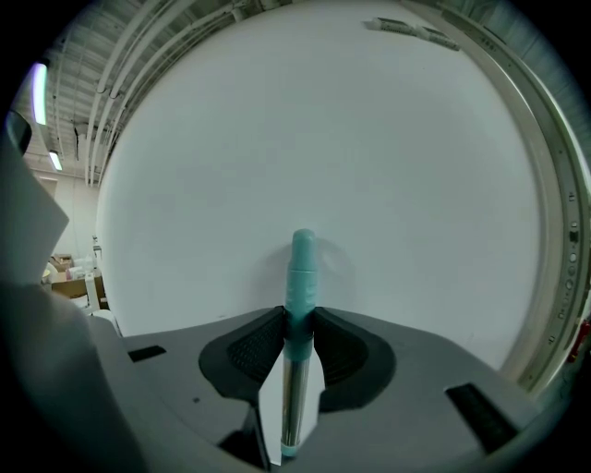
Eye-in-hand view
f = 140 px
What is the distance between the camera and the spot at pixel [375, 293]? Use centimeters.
10.2 cm.
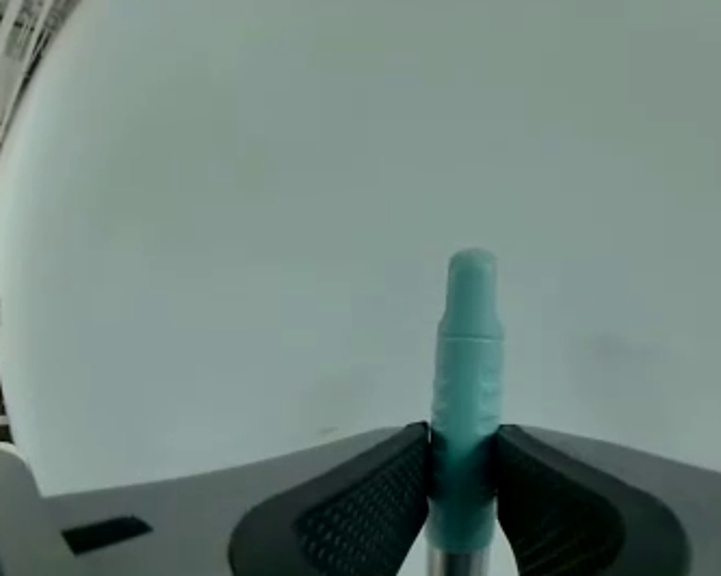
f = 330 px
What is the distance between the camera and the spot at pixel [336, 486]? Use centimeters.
7.0 cm.
